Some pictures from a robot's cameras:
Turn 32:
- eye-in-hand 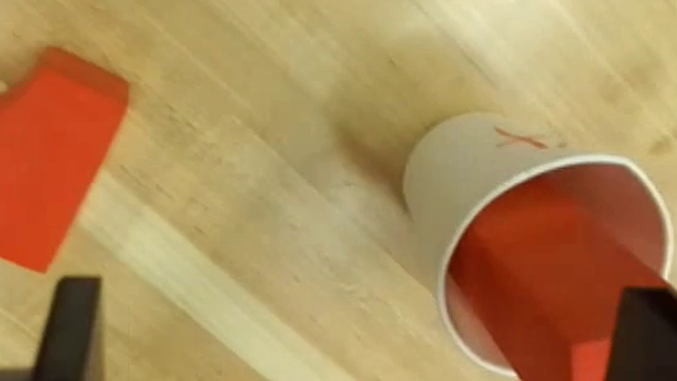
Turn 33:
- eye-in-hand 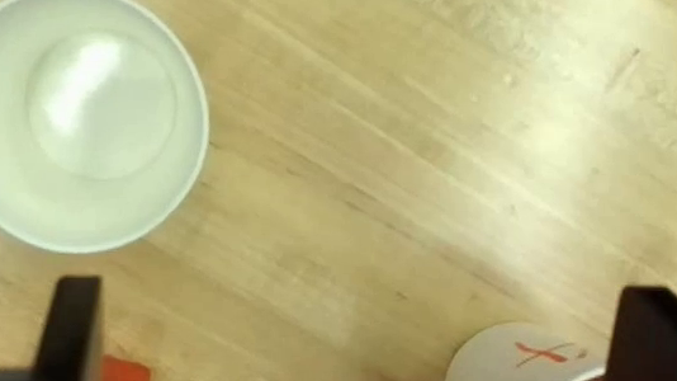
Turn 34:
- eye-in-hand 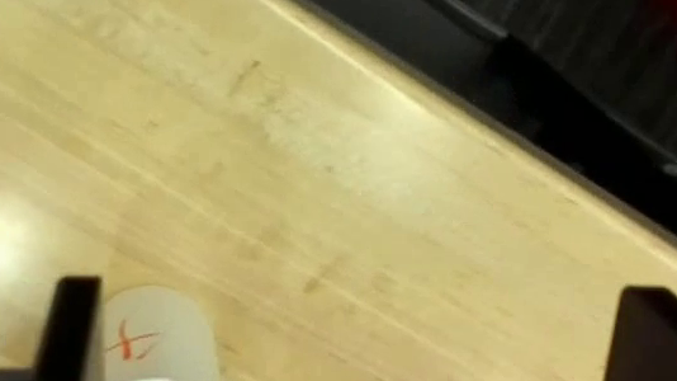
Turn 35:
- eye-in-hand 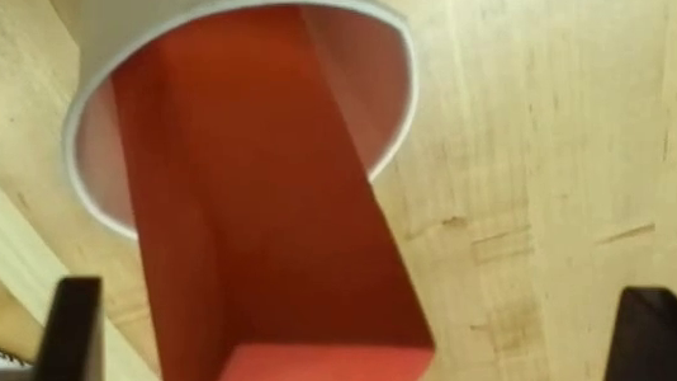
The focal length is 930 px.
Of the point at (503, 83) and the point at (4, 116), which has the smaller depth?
the point at (4, 116)
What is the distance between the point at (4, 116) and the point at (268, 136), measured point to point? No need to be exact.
roughly 6 in
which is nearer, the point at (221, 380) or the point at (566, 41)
the point at (221, 380)
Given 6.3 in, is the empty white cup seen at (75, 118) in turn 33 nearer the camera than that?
nope
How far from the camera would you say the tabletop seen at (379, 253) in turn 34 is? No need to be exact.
roughly 17 in
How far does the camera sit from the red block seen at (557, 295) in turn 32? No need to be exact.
roughly 11 in
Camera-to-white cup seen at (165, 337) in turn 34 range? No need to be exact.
roughly 15 in
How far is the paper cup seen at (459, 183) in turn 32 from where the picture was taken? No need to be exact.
roughly 13 in
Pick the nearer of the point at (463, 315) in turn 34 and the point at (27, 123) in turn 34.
the point at (27, 123) in turn 34
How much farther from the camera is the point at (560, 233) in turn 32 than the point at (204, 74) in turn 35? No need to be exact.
5 in
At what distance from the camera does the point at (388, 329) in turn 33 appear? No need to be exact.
roughly 15 in
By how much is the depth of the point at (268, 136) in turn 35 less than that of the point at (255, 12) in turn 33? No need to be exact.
7 in
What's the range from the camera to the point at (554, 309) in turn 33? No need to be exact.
roughly 15 in
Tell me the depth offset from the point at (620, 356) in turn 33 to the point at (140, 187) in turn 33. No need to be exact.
roughly 5 in
